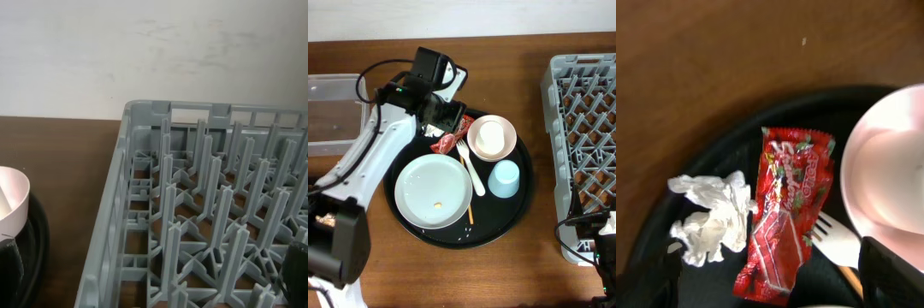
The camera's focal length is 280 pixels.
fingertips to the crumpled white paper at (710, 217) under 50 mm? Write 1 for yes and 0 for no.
0
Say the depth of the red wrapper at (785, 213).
roughly 218 mm
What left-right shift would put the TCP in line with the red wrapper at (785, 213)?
10 mm to the right
